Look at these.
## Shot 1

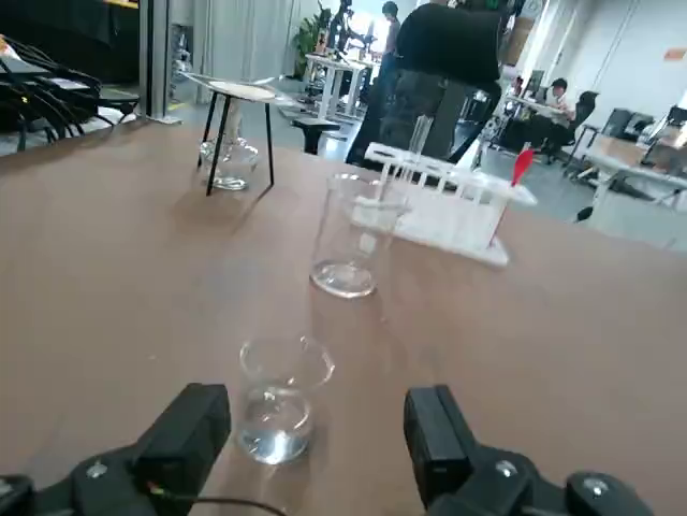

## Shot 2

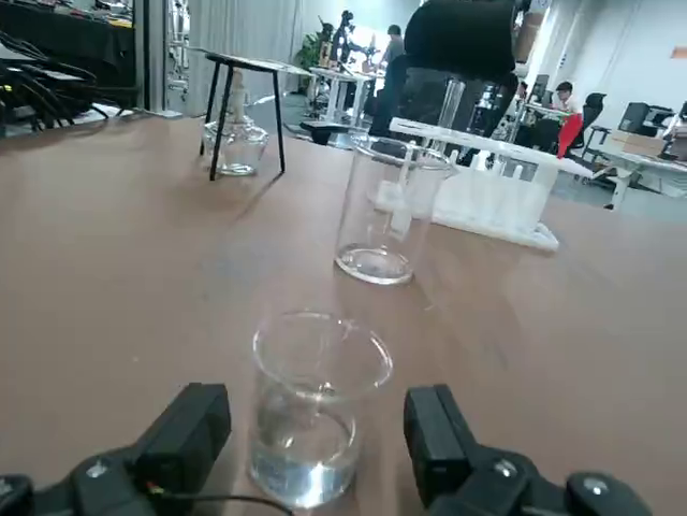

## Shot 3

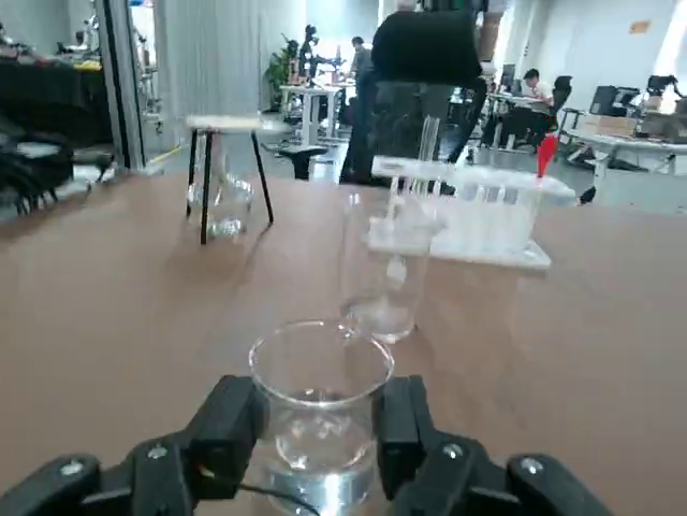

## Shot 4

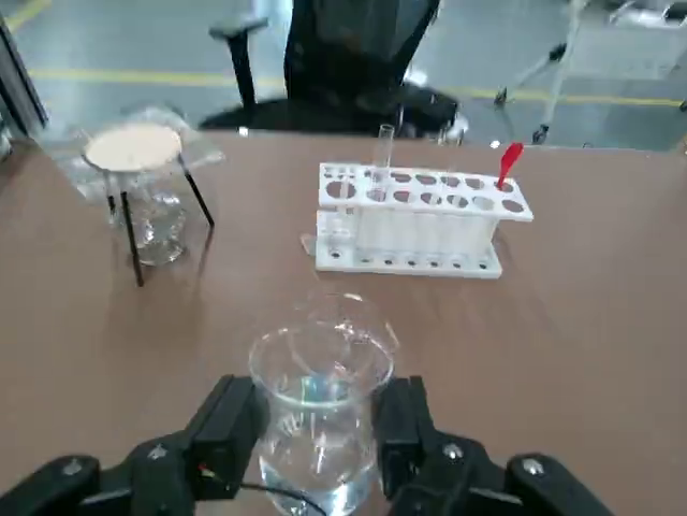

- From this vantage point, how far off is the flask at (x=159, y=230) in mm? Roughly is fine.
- 436 mm
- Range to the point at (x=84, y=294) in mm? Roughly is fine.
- 418 mm
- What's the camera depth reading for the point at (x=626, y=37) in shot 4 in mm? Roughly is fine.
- 2090 mm
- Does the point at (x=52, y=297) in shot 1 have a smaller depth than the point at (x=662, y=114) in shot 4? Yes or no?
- yes
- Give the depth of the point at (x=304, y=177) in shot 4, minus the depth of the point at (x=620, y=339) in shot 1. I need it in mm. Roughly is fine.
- 140 mm
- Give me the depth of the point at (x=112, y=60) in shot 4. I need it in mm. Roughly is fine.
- 2592 mm
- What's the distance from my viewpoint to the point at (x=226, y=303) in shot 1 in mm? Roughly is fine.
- 347 mm
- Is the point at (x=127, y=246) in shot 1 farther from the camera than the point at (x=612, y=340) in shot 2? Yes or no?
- yes
